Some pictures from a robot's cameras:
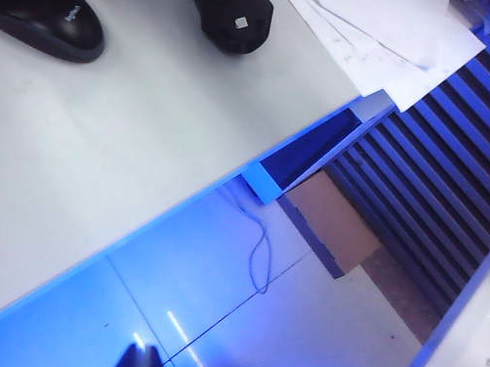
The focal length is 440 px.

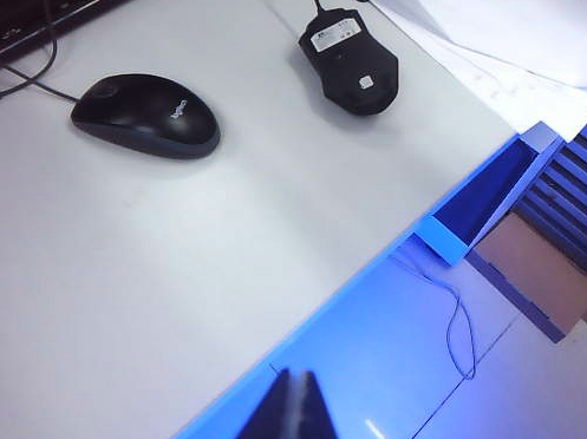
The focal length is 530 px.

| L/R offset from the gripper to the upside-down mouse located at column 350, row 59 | Right by 0.6 centimetres. |
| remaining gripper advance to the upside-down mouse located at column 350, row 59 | 38.9 centimetres. |
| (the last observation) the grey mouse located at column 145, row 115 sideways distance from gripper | Left by 14.5 centimetres. |
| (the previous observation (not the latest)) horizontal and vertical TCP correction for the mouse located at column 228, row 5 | Right by 4.7 centimetres; up by 1.5 centimetres. |
